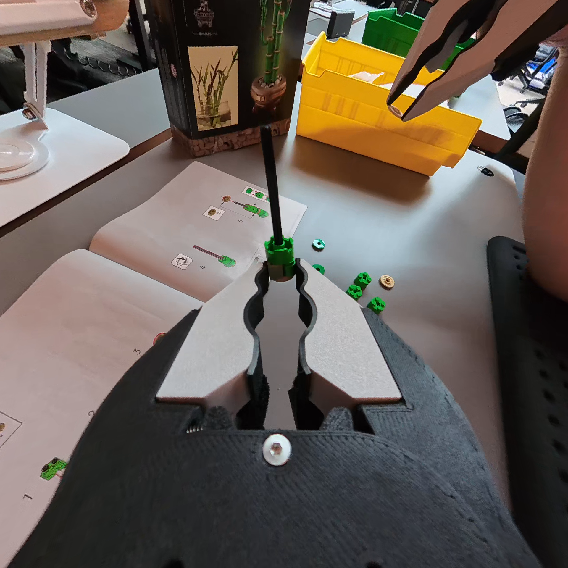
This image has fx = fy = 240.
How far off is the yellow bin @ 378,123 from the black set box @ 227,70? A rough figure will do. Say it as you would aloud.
Twenty-four centimetres.

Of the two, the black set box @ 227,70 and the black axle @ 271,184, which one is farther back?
The black set box.

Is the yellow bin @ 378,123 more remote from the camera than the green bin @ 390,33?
Nope.

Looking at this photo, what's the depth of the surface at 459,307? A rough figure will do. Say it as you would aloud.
Twenty-nine centimetres.

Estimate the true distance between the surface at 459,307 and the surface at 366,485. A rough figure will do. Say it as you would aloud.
Thirty-one centimetres.

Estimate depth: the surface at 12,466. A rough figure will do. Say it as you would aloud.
Fifteen centimetres.

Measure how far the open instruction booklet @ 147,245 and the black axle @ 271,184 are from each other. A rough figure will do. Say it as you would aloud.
Nineteen centimetres.

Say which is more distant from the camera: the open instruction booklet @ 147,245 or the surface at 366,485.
The open instruction booklet @ 147,245.

